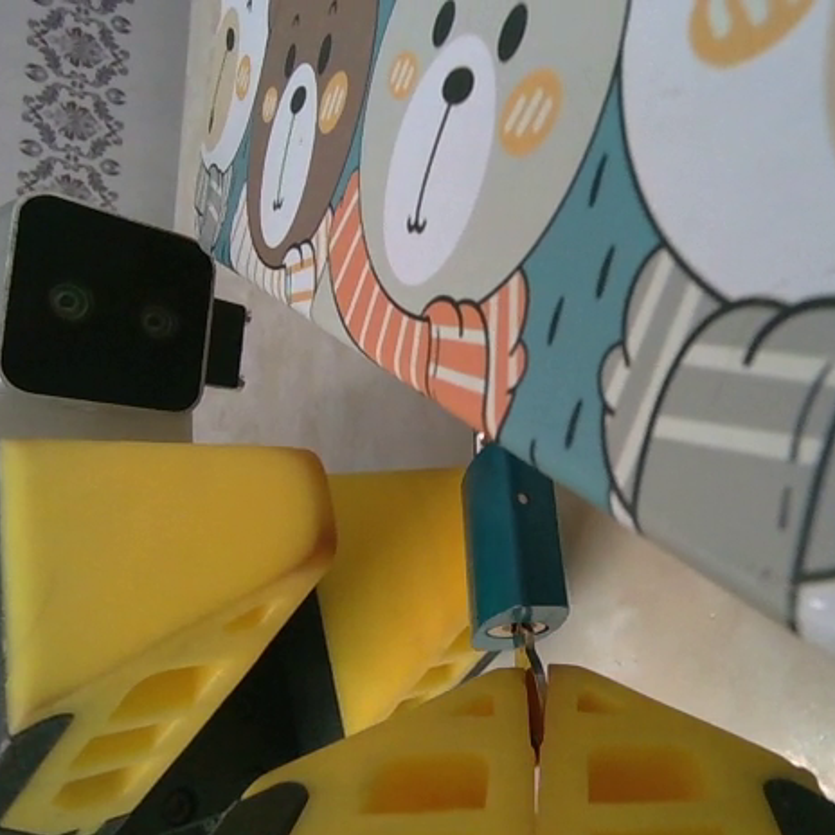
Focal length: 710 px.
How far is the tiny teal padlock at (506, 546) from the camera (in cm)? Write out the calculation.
Real span ≈ 1.2 cm
Edges: (467, 549), (559, 543)
Apparent span = √((559 - 467)² + (549 - 543)²) = 92 px
Depth = focal length × real span / apparent span = 710 × 1.2 / 92 = 9.3 cm
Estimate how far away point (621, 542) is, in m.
0.148
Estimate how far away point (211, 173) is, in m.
0.145
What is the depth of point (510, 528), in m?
0.089
